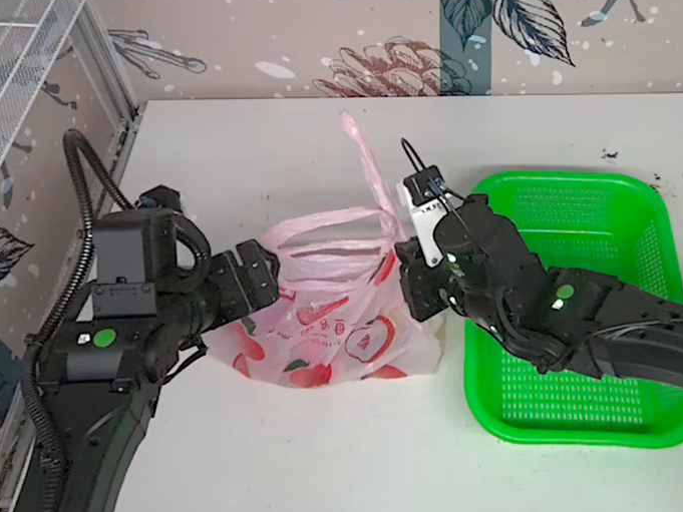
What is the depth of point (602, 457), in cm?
86.4
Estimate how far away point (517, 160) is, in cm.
121.0
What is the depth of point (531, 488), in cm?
84.8
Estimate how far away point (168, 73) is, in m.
1.245
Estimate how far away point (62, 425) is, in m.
0.484
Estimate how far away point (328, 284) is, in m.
0.820
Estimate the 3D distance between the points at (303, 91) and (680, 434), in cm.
81.4
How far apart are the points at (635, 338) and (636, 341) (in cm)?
0.2
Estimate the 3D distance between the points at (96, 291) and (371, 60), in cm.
74.1
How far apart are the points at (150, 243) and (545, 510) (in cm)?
54.0
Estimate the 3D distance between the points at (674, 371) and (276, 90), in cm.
90.7
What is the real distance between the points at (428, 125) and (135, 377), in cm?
81.6
